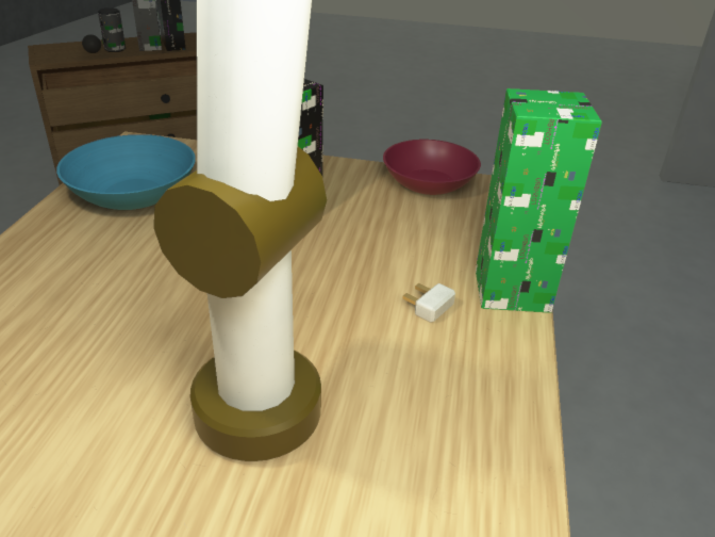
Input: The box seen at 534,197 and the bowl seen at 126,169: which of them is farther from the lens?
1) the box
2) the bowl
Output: 2)
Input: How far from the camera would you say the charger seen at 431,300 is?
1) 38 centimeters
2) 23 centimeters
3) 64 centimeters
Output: 3)
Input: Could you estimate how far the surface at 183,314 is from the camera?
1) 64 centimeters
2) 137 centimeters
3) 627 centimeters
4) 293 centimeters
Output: 1)
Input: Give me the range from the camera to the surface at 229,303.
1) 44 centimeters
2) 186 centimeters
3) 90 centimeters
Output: 1)
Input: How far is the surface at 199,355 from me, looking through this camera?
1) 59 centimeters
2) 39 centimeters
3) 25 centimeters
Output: 1)
